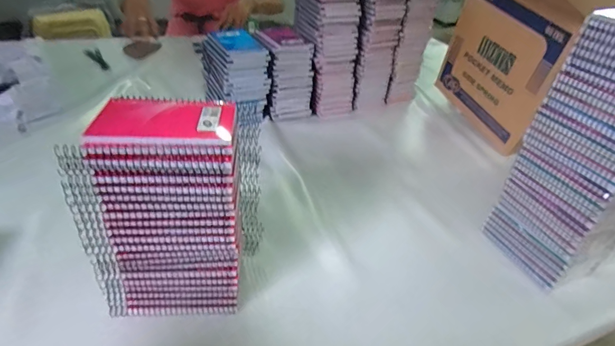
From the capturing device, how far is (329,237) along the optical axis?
0.602 meters

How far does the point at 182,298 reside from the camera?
0.452 meters

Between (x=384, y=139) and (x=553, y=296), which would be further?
(x=384, y=139)

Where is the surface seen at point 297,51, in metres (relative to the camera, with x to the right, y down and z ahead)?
(-0.022, -0.257, 0.792)

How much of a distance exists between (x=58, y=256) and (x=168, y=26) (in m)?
1.144

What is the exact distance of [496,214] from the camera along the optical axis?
59.6cm

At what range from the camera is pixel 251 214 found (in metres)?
0.516

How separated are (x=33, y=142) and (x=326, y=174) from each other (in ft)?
1.775

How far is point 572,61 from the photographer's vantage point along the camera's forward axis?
0.444 metres

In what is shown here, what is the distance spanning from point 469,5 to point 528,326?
2.136 feet

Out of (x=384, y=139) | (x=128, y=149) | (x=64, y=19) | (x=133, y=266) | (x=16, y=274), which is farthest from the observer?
(x=64, y=19)

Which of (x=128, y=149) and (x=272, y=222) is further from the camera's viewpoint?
(x=272, y=222)

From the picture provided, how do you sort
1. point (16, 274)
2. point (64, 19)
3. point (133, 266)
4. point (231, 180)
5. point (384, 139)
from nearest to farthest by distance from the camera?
point (231, 180)
point (133, 266)
point (16, 274)
point (384, 139)
point (64, 19)

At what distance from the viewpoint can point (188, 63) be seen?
45.86 inches

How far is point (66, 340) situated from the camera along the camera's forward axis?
43.7 cm

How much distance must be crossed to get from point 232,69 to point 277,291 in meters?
0.451

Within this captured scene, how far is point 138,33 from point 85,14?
802mm

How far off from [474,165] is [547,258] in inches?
13.59

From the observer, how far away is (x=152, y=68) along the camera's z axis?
42.07 inches

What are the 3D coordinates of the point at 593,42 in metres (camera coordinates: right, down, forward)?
(0.321, -0.147, 0.421)

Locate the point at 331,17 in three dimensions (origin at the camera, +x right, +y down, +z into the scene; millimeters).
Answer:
(49, -315, 760)

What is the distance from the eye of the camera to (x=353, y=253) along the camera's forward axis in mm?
588
